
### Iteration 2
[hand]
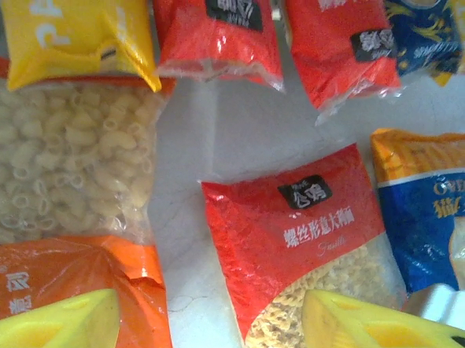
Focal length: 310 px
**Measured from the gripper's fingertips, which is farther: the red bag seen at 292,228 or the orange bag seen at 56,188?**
red bag


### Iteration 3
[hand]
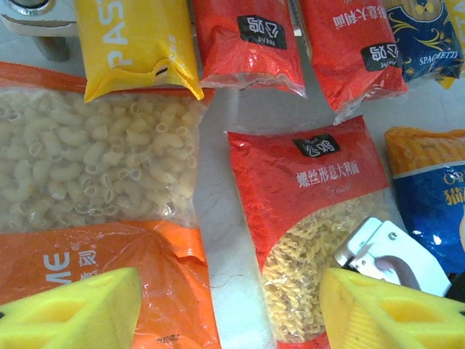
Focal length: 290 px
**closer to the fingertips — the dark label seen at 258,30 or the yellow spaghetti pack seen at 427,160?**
dark label

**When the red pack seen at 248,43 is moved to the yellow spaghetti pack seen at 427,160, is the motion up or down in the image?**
down

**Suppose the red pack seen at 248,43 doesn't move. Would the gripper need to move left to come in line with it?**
no

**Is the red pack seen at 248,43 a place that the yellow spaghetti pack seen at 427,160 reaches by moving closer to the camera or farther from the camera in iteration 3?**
closer

